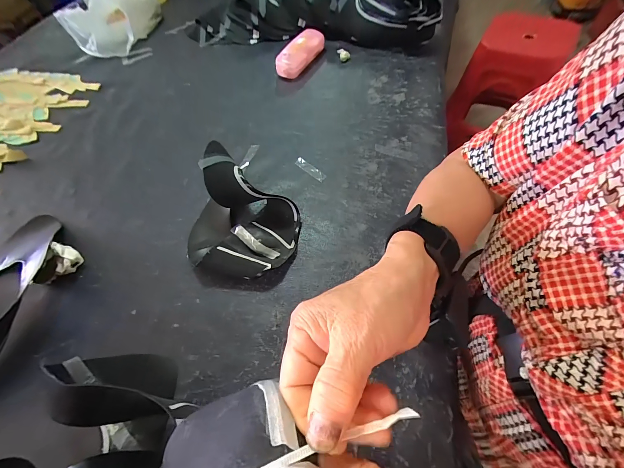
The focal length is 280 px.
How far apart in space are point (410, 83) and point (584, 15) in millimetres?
1795

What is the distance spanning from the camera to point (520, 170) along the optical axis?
23.7cm

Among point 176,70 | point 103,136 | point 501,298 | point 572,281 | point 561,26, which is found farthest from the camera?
point 561,26

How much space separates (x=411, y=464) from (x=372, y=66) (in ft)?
1.958

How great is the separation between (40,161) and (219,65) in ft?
1.234

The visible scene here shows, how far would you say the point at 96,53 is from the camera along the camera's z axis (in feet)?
2.208

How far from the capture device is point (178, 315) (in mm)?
360

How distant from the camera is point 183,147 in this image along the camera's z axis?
504mm

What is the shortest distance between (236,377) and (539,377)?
281mm

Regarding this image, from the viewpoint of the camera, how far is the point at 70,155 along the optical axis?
20.55 inches

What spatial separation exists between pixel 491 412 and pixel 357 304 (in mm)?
238

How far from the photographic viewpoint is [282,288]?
36.9cm

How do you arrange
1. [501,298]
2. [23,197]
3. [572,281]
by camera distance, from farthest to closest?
[23,197]
[501,298]
[572,281]

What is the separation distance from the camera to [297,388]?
15.3 centimetres

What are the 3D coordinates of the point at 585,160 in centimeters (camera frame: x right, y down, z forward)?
(18.4, -5.0, 19.0)

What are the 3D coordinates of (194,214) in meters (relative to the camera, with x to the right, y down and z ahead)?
(-0.180, -0.030, 0.433)

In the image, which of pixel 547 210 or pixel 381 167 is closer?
pixel 547 210

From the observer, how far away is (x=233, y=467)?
0.425 ft

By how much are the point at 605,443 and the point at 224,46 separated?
0.771 metres

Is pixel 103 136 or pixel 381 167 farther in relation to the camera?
pixel 103 136

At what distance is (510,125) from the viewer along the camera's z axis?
0.242m

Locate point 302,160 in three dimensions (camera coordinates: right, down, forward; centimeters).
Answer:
(-1.5, -12.0, 45.9)

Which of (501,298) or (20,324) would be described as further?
(20,324)
